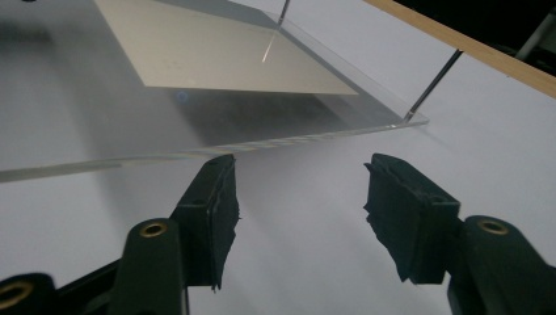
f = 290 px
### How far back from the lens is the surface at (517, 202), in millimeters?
221 mm

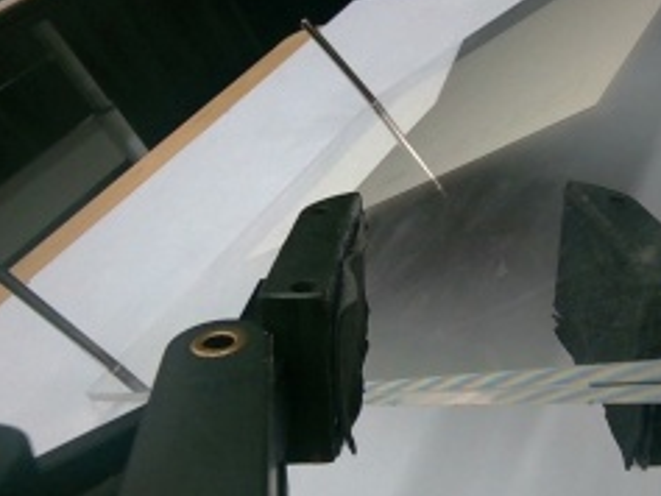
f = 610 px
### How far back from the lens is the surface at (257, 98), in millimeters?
514 mm

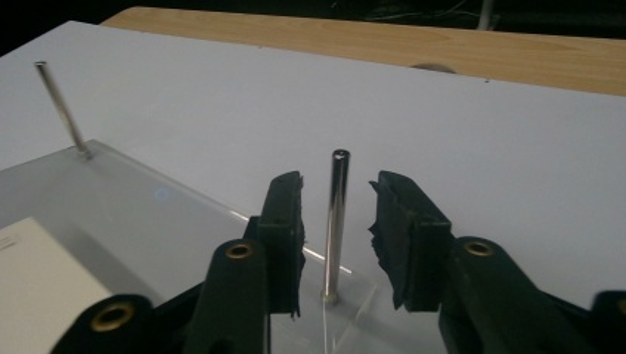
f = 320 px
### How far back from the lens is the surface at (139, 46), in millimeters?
373 mm

